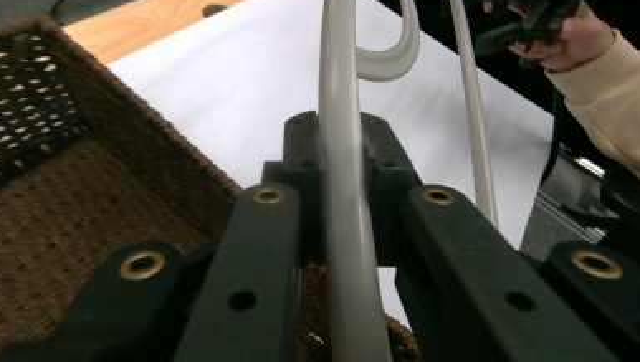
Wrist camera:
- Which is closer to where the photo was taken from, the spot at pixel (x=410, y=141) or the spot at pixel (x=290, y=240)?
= spot at pixel (x=290, y=240)
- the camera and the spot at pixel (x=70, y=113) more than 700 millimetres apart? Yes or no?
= No.
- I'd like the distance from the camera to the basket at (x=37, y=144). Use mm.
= 313
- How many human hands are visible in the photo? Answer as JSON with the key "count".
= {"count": 1}
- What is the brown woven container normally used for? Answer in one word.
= Storage
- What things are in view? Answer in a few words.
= Woven basket, black gripper, white tubular object, white sheet, person's hand
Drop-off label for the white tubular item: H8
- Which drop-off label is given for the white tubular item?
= The white tubular item should go to H8.
